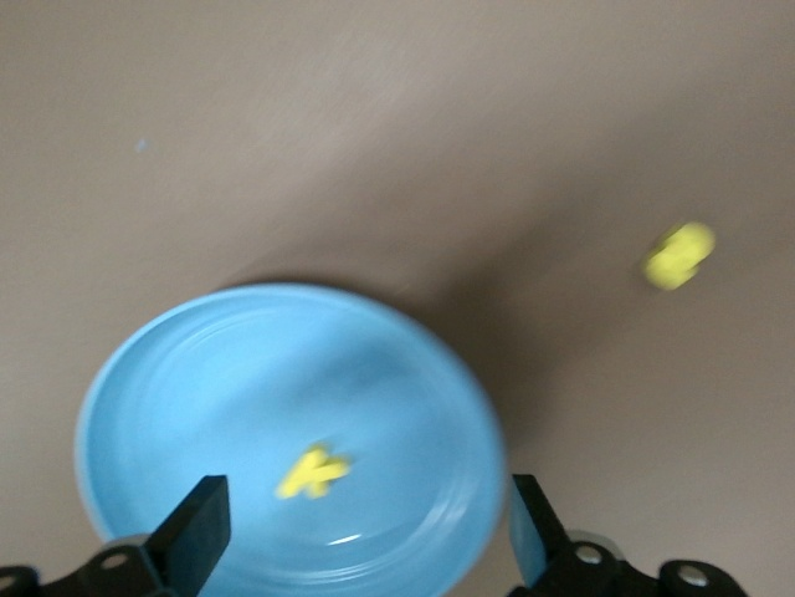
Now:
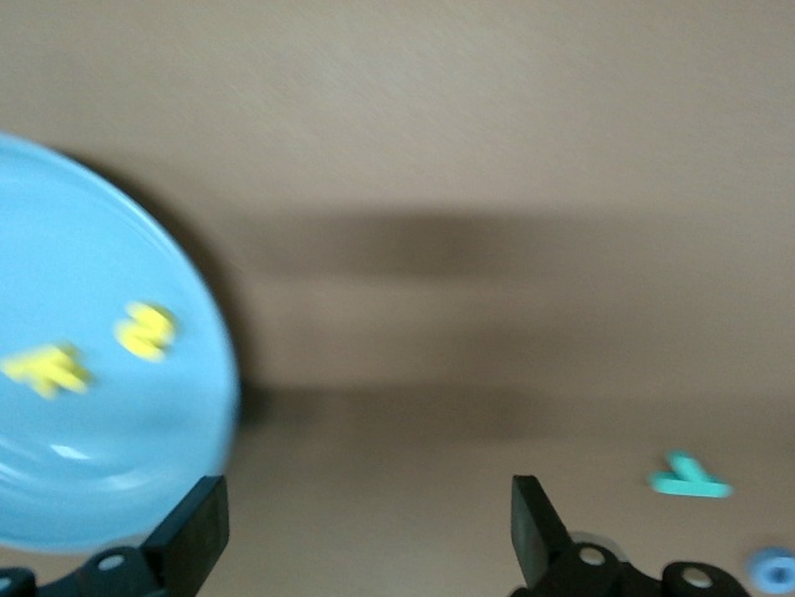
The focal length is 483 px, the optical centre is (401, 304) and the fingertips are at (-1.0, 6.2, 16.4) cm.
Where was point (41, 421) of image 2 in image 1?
[336, 516]
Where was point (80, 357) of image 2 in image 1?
[330, 449]
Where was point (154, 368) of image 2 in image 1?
[394, 419]
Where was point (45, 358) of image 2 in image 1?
[305, 468]
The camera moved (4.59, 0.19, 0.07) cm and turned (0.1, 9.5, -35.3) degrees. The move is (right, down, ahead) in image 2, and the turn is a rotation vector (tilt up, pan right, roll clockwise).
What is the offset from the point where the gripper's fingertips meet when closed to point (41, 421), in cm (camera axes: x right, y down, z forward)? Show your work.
Same point in image 1: (336, 516)
Lens distortion: small
Corrected for the turn = (336, 516) rotated by (-0.1, -9.5, 35.3) degrees = (137, 423)
Disparity in x = 137 - 41 = 96 px
Pixels from centre = 137 - 401 = -264 px
Depth = (focal length * move right - pixels from centre * move ahead) / disparity = (483 * 4.59 - (-264) * 0.07) / 96 = (2216.97 - (-18.48)) / 96 = 2235.45 / 96 = 23.3 cm
Right of the camera ≈ -17.6 cm
Down from the camera ≈ 5.7 cm
From the fingertips = (right, down, depth) - fingertips = (-17.6, 5.7, 23.3) - (-1.0, 6.2, 16.4) = (-16.6, -0.5, 6.9) cm
Is that point where the fingertips would close? no
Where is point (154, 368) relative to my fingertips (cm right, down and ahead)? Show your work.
Same point in image 1: (394, 419)
Lens distortion: small
Corrected for the turn = (394, 419) rotated by (-0.1, -9.5, 35.3) degrees = (250, 373)
Disparity in x = 250 - 154 = 96 px
Pixels from centre = 250 - 401 = -151 px
Depth = (focal length * move right - pixels from centre * move ahead) / disparity = (483 * 4.59 - (-151) * 0.07) / 96 = (2216.97 - (-10.57)) / 96 = 2227.54 / 96 = 23.2 cm
Right of the camera = (x - centre x) * depth / focal length = (154 - 401) * 23.2 / 483 = -11.9 cm
Down from the camera = (y - centre y) * depth / focal length = (368 - 304) * 23.2 / 483 = 3.1 cm
From the fingertips = (right, down, depth) - fingertips = (-11.9, 3.1, 23.2) - (-1.0, 6.2, 16.4) = (-10.9, -3.1, 6.8) cm
Is that point where the fingertips would close? no
